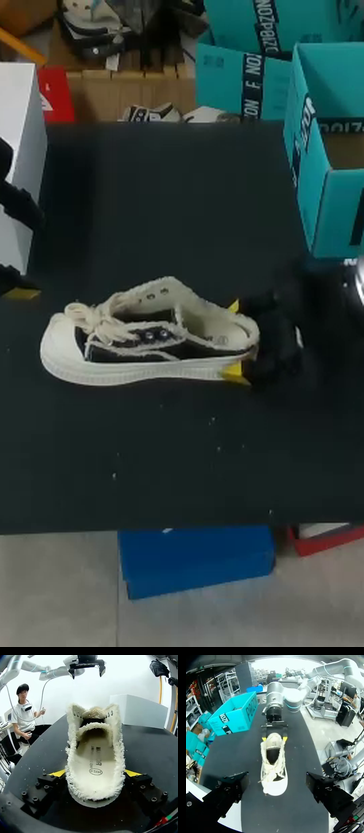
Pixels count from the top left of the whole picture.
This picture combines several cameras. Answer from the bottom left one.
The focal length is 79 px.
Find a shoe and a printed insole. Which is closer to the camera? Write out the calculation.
Shoe: pixel (95, 740), depth ≈ 16.6 cm
Printed insole: pixel (95, 762), depth ≈ 11.5 cm
Depths: 11.5 < 16.6
Answer: printed insole
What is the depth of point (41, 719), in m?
1.380
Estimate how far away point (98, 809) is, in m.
0.074
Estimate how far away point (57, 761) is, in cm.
14.4
